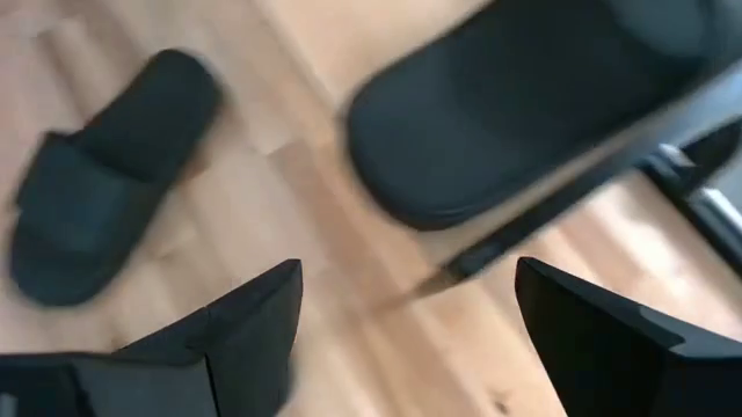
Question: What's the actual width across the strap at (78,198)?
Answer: Approximately 8.0 cm.

